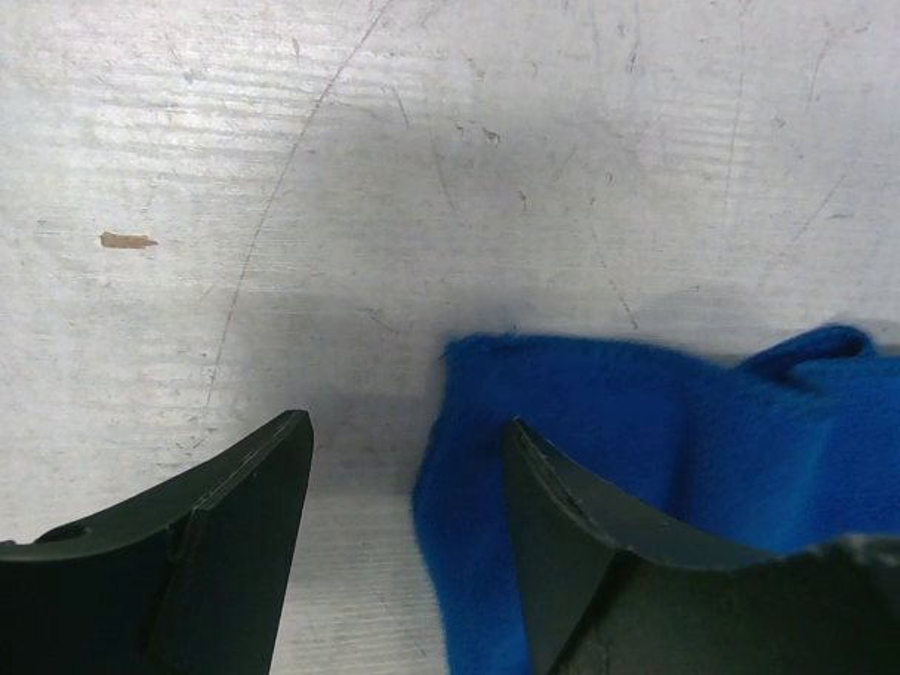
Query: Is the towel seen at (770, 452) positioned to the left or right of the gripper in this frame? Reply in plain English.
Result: Measured against the claw, the towel seen at (770, 452) lies right.
